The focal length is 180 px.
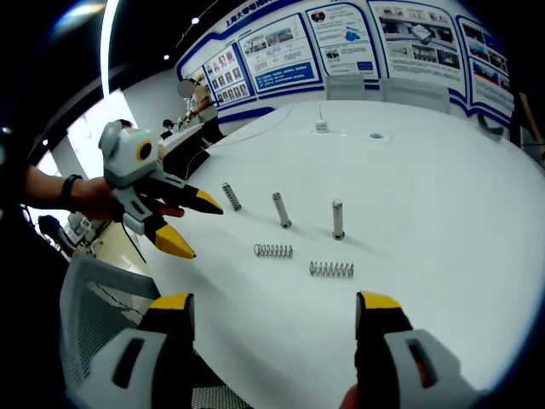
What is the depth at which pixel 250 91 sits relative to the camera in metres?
2.524

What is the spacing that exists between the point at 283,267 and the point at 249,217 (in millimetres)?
123

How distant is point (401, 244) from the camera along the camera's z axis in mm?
187

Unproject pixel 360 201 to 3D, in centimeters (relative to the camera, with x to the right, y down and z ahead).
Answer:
(13.6, -1.5, 26.4)

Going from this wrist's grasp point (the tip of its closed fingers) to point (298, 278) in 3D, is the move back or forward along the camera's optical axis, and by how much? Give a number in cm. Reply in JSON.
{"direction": "forward", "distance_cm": 7.8}

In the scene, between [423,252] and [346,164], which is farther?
[346,164]

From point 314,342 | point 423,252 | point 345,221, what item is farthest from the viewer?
point 345,221

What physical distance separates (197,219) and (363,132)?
1.671ft

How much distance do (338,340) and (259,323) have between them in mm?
88

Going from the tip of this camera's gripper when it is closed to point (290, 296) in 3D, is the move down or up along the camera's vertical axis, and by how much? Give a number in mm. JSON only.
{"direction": "down", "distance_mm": 36}

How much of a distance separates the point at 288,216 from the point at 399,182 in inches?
8.45

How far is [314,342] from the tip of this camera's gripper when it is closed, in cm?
8.0

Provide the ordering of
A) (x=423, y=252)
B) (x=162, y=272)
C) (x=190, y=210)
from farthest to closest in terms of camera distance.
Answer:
1. (x=190, y=210)
2. (x=162, y=272)
3. (x=423, y=252)

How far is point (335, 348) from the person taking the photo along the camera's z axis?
130 mm

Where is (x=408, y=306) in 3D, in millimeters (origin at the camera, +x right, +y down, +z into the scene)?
(141, 101, 131)

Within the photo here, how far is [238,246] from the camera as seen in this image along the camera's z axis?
26.9 cm

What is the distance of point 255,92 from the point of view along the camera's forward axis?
8.150 feet

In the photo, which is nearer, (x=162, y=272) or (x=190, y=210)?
(x=162, y=272)

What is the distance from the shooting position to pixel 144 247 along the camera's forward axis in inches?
13.54

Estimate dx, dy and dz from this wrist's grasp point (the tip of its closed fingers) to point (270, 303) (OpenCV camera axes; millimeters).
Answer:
(-10, 45, 62)

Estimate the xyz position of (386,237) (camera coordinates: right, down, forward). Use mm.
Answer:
(146, 35, 203)

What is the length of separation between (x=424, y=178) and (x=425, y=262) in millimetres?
189

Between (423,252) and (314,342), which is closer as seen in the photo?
(314,342)

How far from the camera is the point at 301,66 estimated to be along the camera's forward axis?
1.758 metres

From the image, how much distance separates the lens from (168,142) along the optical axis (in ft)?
5.899

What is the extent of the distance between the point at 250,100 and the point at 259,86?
0.377 meters

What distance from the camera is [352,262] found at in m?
0.196
